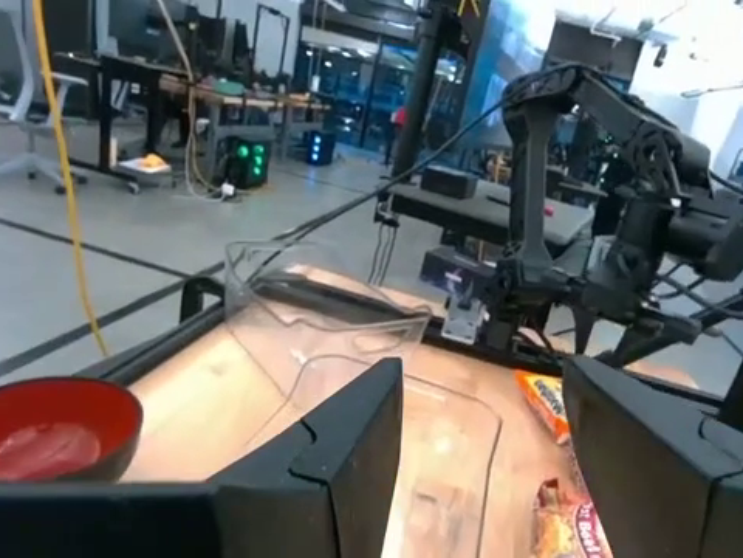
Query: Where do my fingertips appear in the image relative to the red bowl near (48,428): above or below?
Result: above
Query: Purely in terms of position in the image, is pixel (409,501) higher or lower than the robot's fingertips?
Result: lower
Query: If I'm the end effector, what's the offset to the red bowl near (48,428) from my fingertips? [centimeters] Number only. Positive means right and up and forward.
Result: (-29.2, -16.8, 20.7)
